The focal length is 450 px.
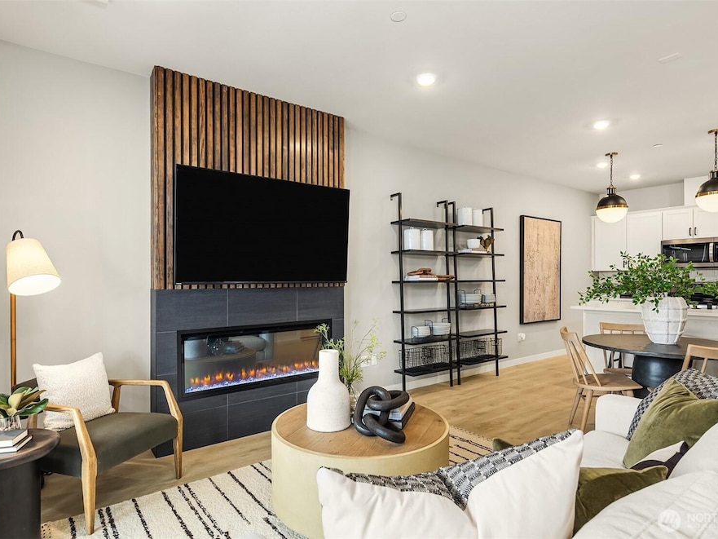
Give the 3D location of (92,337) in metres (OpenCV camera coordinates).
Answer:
(-1.89, 0.49, 3.17)

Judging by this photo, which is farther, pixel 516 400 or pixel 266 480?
pixel 516 400

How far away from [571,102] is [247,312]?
3.27 metres

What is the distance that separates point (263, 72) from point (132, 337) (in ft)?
7.21

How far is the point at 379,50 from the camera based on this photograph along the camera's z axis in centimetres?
298

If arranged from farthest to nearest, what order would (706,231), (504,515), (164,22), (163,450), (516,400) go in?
(706,231) → (516,400) → (163,450) → (164,22) → (504,515)

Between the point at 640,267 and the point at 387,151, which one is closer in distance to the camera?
the point at 640,267

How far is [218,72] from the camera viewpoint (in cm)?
332

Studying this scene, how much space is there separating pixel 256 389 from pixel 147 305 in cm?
108

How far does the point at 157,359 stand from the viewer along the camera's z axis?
3.23 m

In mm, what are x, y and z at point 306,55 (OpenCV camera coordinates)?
(-354, -1456, 3047)

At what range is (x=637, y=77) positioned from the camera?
3387mm

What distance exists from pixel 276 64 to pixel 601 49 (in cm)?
219

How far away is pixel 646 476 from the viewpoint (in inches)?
43.9

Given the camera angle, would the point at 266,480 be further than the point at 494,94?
No

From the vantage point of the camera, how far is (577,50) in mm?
2990

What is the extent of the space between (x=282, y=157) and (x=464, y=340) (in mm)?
3190

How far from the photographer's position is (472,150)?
528 centimetres

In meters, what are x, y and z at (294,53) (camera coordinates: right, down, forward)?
(-0.43, -1.46, 3.03)

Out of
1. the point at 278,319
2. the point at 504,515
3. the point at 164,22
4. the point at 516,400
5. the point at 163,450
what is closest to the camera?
the point at 504,515

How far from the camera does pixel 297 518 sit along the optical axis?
6.54 ft

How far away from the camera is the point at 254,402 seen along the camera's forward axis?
3.67m

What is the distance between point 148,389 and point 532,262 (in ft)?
17.5
